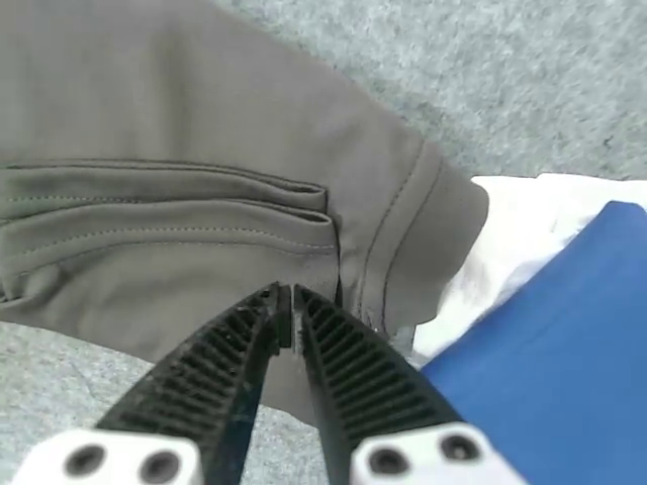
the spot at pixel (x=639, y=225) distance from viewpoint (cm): 13.0
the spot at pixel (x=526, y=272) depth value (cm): 14.6
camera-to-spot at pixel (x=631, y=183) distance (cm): 15.1
